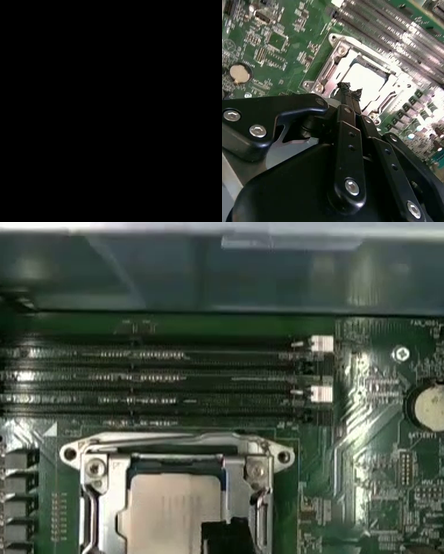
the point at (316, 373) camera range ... 19cm
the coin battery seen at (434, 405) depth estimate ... 21cm
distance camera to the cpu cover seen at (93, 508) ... 20cm
